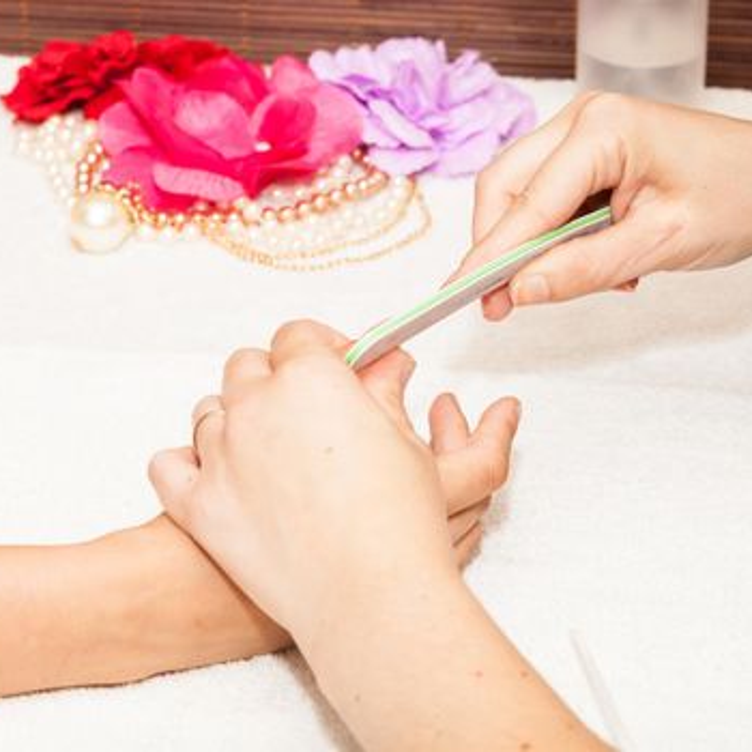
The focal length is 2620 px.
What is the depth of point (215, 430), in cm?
99.2
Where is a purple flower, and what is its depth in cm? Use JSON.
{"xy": [428, 104], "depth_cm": 131.3}
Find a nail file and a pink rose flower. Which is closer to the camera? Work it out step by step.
Nail file: pixel (467, 291), depth ≈ 102.3 cm
Pink rose flower: pixel (224, 132), depth ≈ 127.3 cm
Comparison: 102.3 < 127.3
Closer: nail file
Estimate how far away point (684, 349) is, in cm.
116.8
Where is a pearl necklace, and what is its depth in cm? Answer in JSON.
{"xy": [243, 226], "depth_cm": 127.2}
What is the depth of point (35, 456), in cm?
109.9
